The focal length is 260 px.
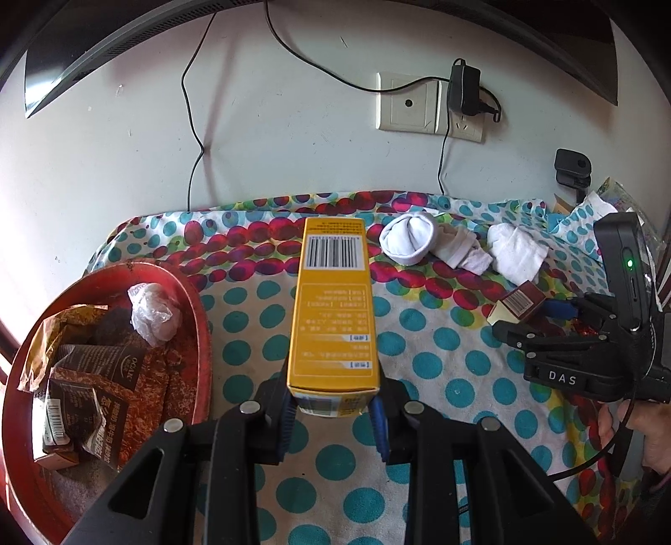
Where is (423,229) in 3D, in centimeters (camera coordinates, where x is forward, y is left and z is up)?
(23.4, -9.0, 5.8)

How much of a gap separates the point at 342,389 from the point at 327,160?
32.9 cm

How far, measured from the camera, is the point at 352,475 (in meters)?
0.127

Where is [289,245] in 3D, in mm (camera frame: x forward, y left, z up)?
(301, 50, 53)

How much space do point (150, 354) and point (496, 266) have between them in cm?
35.3

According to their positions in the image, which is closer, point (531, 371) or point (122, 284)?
point (531, 371)

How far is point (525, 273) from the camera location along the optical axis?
215mm

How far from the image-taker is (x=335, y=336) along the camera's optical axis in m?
0.087

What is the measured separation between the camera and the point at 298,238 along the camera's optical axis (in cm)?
31.1

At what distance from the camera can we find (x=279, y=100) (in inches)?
10.32

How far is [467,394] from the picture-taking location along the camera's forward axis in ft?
0.531

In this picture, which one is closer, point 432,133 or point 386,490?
point 386,490

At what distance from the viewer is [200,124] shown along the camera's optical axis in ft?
0.876

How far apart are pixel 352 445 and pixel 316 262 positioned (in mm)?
118

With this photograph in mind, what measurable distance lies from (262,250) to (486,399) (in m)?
0.276

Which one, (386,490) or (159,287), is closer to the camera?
(386,490)

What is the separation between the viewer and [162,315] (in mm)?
165

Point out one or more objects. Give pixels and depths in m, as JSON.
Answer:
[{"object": "red tray", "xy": [201, 319], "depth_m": 0.169}, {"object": "yellow box", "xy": [332, 310], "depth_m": 0.094}, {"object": "dotted cloth", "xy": [422, 361], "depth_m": 0.186}]
